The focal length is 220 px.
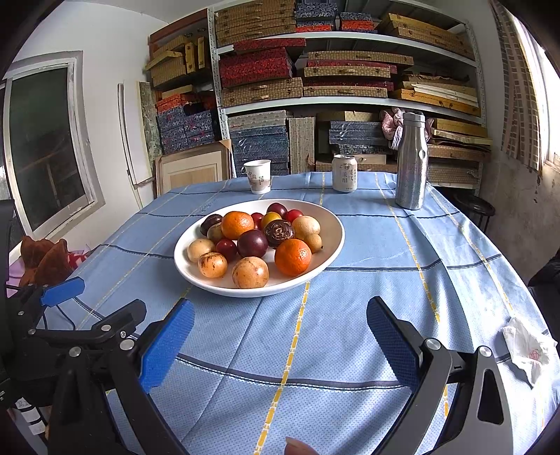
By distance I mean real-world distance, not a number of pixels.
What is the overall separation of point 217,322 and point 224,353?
4.2cm

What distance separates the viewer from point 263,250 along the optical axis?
0.885ft

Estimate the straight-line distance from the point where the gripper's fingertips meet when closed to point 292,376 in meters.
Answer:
0.093

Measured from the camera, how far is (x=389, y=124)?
1.084 m

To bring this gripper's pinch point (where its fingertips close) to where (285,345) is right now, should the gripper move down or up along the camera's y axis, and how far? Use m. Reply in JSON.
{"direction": "down", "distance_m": 0.069}

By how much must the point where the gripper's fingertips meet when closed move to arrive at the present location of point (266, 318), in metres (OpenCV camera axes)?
(-0.018, 0.052, 0.097)

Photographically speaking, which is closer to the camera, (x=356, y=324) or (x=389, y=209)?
(x=356, y=324)

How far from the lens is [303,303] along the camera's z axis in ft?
0.787

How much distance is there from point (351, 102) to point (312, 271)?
1.279m

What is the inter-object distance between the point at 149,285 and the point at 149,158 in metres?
1.554

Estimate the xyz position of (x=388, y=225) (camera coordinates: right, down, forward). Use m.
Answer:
(0.200, -0.025, 0.367)

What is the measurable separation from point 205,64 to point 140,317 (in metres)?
1.693

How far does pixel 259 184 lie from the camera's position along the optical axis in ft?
1.837

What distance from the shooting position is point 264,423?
0.123 metres

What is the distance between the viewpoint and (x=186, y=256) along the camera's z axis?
305mm

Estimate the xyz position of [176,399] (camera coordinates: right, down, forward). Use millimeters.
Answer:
(-97, 149, 140)

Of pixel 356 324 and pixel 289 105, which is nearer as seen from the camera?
pixel 356 324

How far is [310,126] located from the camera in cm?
125.2

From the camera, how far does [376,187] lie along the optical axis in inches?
21.53

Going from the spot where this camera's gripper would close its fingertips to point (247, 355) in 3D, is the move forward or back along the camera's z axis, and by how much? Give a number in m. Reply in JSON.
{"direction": "forward", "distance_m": 0.058}

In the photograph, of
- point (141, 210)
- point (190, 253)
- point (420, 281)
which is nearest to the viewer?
point (420, 281)

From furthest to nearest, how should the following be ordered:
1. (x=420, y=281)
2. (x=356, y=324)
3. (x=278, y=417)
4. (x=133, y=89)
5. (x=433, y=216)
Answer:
(x=133, y=89), (x=433, y=216), (x=420, y=281), (x=356, y=324), (x=278, y=417)

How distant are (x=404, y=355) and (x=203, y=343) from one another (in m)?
0.200

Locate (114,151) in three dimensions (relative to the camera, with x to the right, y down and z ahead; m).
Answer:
(-1.147, -0.601, 1.064)

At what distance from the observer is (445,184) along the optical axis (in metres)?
1.106

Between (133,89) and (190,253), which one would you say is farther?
(133,89)

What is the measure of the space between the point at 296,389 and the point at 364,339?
8.3cm
